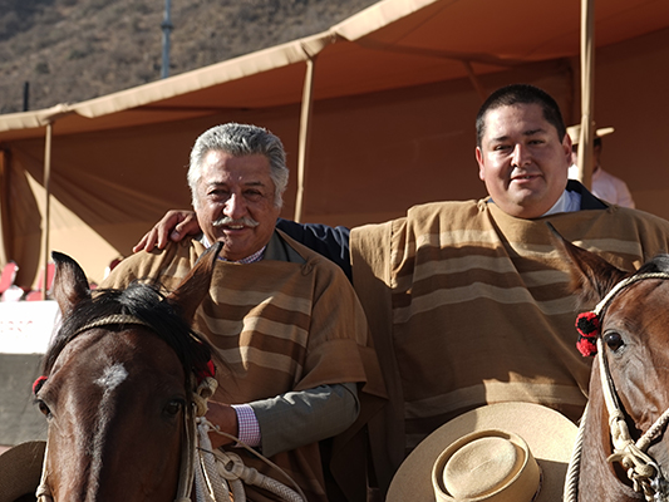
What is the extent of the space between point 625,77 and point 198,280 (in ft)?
28.1

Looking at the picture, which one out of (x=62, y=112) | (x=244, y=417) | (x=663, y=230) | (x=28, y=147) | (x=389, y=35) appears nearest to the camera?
(x=244, y=417)

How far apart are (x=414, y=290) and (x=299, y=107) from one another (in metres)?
9.13

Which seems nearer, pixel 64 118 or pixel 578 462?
pixel 578 462

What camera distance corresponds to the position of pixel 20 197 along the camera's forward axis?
1717cm

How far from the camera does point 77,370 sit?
2.45m

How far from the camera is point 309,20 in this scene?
61380 millimetres

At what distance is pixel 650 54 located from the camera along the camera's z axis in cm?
1005

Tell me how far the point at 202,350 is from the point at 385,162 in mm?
10130

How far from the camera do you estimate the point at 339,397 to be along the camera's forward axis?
363 cm

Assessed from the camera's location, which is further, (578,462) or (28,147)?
(28,147)

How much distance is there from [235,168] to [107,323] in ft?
4.05

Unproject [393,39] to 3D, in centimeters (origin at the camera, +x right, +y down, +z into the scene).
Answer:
(58, -209, 905)

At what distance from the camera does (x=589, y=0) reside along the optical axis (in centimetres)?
679

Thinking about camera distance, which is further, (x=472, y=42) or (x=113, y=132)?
(x=113, y=132)

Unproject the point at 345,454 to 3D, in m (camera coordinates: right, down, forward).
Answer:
(0.05, 0.90, 4.04)

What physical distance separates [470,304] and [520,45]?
22.1ft

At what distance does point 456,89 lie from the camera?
11849mm

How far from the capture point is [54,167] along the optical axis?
15933 millimetres

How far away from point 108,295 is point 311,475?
4.38ft

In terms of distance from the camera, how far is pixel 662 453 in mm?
2283

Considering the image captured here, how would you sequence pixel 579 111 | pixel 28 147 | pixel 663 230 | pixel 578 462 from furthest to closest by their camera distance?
pixel 28 147
pixel 579 111
pixel 663 230
pixel 578 462

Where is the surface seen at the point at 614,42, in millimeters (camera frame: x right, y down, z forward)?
(3208, -2396, 10379)
